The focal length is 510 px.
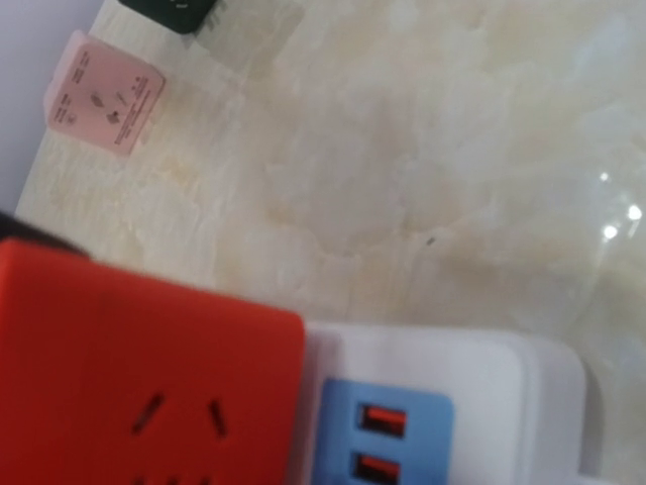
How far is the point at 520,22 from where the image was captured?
132 millimetres

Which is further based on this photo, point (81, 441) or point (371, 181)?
point (371, 181)

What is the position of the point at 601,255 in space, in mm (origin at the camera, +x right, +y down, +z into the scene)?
(61, 3, 102)

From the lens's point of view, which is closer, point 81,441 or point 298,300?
point 81,441

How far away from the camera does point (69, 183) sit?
43.7cm

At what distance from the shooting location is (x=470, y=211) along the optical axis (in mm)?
129

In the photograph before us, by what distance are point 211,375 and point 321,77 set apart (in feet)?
0.460

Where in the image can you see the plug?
[131,364]

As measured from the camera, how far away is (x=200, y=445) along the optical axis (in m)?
0.082

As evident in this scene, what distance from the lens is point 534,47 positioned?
127 mm

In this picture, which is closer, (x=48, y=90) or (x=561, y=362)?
(x=561, y=362)

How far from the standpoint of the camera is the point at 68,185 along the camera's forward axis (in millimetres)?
439

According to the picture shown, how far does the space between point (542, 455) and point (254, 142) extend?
0.561 feet

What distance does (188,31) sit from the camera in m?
0.304

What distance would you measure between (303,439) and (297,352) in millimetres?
26

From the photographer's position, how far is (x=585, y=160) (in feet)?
0.359

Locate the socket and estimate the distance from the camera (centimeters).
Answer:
[485,394], 8.3 centimeters

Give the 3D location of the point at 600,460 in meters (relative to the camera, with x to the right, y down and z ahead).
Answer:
(0.056, 0.043, 0.091)

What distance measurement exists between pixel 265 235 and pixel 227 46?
0.129m
